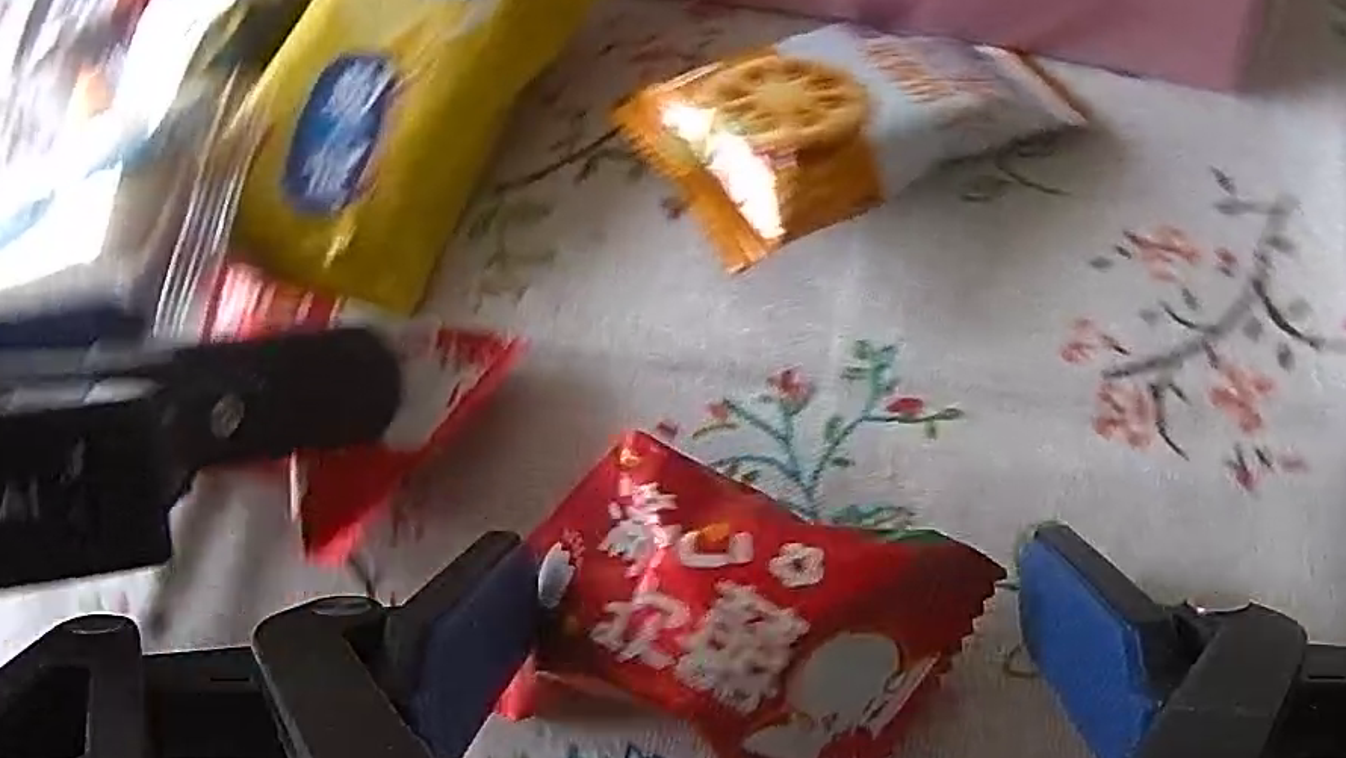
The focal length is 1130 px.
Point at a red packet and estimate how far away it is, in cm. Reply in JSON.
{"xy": [790, 639], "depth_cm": 12.1}
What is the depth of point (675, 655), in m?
0.122
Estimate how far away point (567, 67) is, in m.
0.229
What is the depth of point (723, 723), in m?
0.121
